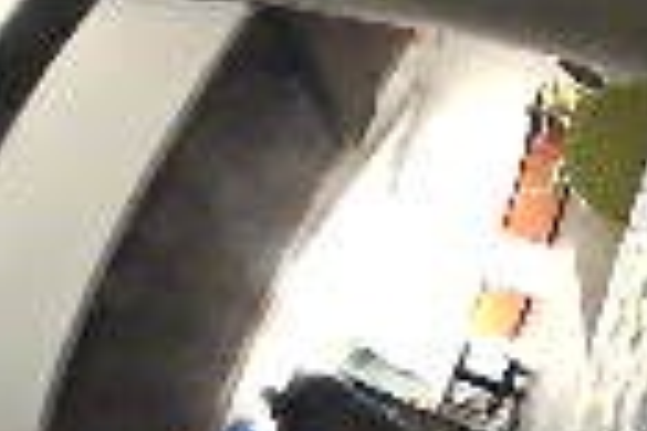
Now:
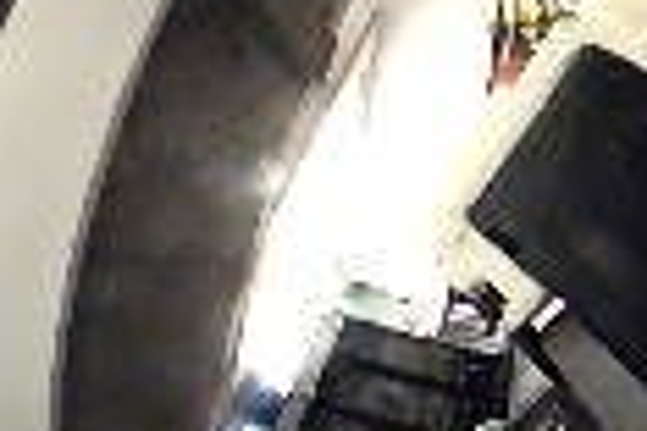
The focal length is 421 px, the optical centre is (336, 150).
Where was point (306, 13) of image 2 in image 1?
[353, 72]
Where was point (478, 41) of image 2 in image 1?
[516, 126]
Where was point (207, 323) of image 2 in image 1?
[211, 355]
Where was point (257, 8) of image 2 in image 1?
[309, 60]
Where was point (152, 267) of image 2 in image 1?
[170, 289]
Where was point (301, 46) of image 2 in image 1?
[344, 103]
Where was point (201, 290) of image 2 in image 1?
[212, 321]
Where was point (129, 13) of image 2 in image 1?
[192, 46]
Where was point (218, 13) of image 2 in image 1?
[273, 59]
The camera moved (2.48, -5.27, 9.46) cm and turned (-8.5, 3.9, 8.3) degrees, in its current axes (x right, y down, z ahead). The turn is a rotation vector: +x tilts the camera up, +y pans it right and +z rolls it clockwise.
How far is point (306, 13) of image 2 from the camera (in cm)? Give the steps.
In image 1: (353, 72)
Lens distortion: small
Corrected for the turn = (353, 72) rotated by (8.5, -3.9, -8.3) degrees = (308, 6)
Parallax in y = 6 - 13 = -7 px, too small to triangulate
Depth: about 282.4 cm
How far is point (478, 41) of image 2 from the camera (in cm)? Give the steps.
In image 1: (516, 126)
Lens distortion: too large to triangulate
Depth: about 541.5 cm
